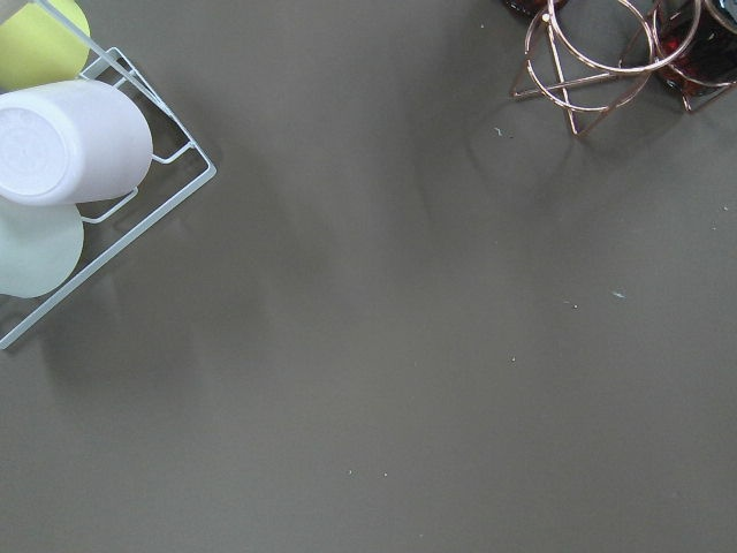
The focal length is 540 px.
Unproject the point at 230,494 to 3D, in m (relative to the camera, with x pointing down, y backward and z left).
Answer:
(0.165, -0.412, 0.106)

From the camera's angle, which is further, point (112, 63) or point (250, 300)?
point (250, 300)

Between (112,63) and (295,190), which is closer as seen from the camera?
(112,63)

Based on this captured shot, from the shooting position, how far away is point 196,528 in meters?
0.411

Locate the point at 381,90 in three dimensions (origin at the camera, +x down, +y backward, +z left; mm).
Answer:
(-151, -427, -10)

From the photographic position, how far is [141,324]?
425 mm

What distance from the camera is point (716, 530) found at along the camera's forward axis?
391 mm

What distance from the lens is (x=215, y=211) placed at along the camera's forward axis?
0.427m

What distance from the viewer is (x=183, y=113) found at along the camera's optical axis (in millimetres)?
434

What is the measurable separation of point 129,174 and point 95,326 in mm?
157

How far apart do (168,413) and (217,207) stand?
16.5 cm

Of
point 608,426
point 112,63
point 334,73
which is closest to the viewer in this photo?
point 112,63

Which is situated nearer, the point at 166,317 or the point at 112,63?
the point at 112,63

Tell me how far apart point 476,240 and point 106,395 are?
315 millimetres

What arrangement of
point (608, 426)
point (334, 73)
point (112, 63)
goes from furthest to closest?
1. point (334, 73)
2. point (608, 426)
3. point (112, 63)

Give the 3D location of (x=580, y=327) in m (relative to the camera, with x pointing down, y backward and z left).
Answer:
(0.036, -0.406, -0.161)

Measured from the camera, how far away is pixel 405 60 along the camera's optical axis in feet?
1.403

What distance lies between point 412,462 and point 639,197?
10.51 inches

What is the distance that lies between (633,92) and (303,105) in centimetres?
24.1

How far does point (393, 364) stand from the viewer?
16.22 inches

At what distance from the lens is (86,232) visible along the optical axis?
430 millimetres

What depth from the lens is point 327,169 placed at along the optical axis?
42.5cm

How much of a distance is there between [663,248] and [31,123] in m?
0.421
